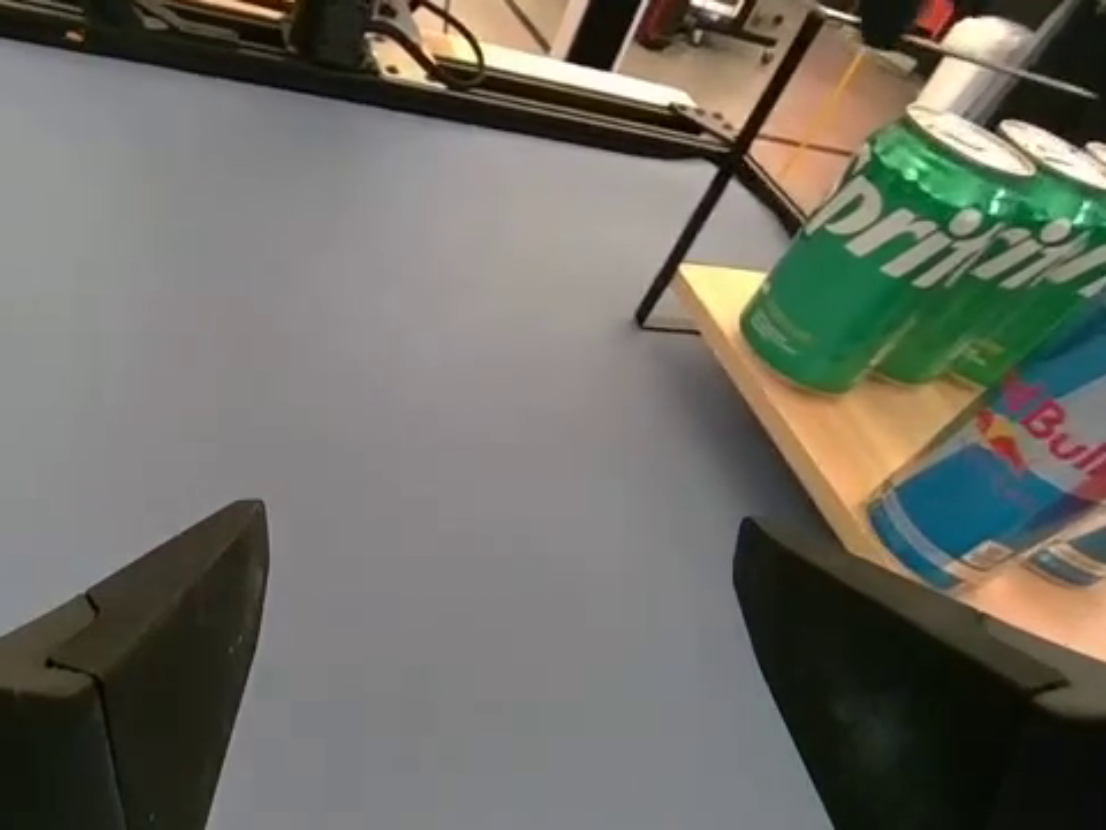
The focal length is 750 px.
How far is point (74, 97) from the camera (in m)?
0.43
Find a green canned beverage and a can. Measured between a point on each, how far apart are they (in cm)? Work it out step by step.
Green canned beverage: pixel (1054, 261), depth: about 32.1 cm
Can: pixel (902, 229), depth: about 30.1 cm
Gap across the image: about 7.9 cm
Depth gap = 32.1 - 30.1 = 2.0 cm
Distance = sqrt(gap across the image^2 + depth gap^2) = sqrt(7.9^2 + 2.0^2) = 8.1 cm
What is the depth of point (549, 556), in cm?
30.1
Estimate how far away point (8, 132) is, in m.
0.39
